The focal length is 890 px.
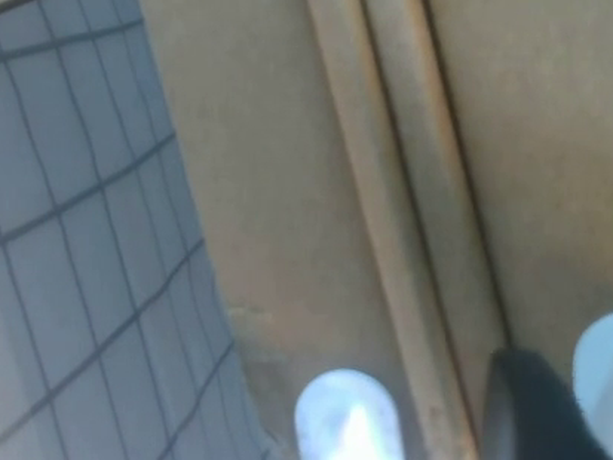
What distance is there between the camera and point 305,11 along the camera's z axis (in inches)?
5.15

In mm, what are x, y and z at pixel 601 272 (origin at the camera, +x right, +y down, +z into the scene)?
(39, 6, 123)

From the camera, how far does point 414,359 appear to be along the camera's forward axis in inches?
5.14

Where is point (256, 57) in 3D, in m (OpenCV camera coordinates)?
(-0.008, -0.026, 0.135)

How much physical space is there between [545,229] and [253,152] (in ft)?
0.146

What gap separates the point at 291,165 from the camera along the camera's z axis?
13.5cm

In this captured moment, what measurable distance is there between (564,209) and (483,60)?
0.023 meters

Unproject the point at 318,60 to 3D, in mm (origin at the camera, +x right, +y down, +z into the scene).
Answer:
(2, -25, 131)

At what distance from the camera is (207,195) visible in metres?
0.142

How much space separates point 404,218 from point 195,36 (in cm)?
4.3

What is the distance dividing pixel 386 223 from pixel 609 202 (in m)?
0.030

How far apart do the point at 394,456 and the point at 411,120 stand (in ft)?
0.164

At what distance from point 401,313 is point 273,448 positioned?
3.3 centimetres

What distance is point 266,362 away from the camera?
0.142 meters

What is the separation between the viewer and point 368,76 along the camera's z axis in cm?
12.7

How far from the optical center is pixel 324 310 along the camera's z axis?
13.7 centimetres

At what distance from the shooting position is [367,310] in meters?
0.135

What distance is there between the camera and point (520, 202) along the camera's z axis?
0.409 ft
